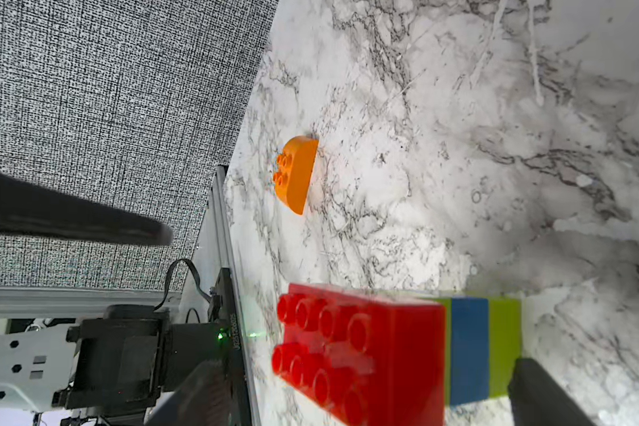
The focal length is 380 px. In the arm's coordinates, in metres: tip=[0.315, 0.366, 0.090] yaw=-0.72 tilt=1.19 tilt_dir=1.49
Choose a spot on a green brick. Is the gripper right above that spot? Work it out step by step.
Green brick: pixel (504, 312)
Going straight down, the gripper lands at: (399, 385)
Error right in the picture ≈ -0.007 m, ignoring height (the point only appears right of the landing spot because of the viewpoint)
Error up in the picture ≈ 0.019 m
Picture right, in the arm's axes = (cos(yaw), sin(yaw)) = (cos(-0.72), sin(-0.72)) = (0.752, -0.659)
Picture up, in the arm's axes = (-sin(yaw), cos(yaw)) = (0.659, 0.752)
Move = error right × picture right + error up × picture up = -0.007 × (0.752, -0.659) + 0.019 × (0.659, 0.752) = (0.007, 0.019) m
New position = tip + move = (0.315, 0.366) + (0.007, 0.019) = (0.322, 0.385) m
Length of the move = √(0.007² + 0.019²) = 0.02025 m
Lined up (within 0.02 m)? 0.02025 ≥ 0.02, so no
